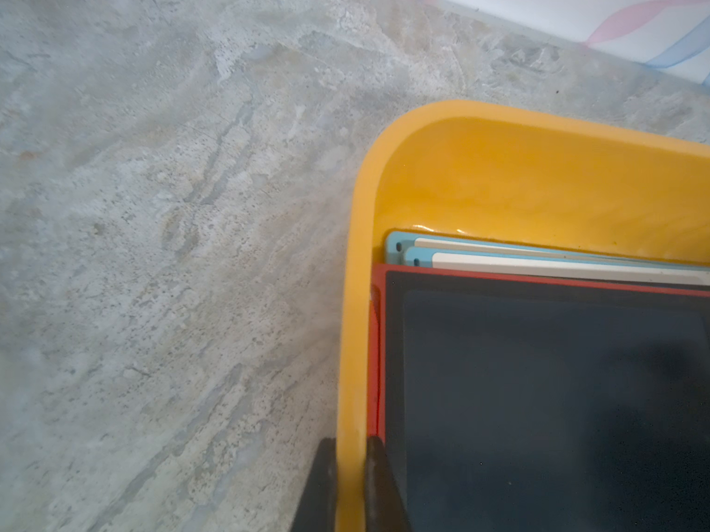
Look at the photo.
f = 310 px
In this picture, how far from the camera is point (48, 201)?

15.2 cm.

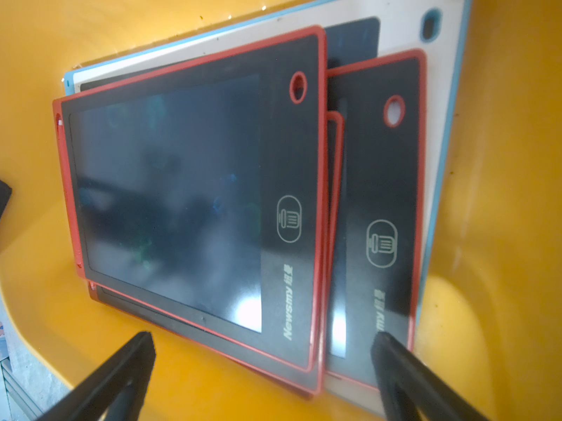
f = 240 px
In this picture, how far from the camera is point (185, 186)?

13.7 cm.

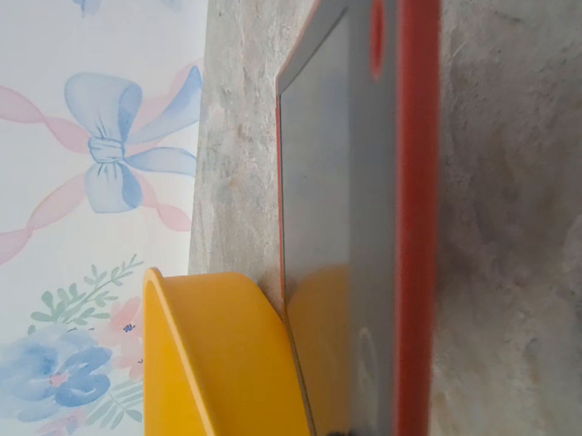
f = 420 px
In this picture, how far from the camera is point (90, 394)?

64.9 cm.

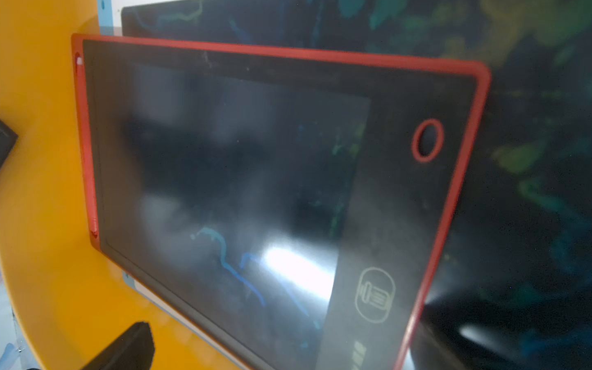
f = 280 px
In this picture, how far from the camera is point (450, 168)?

8.1 cm.

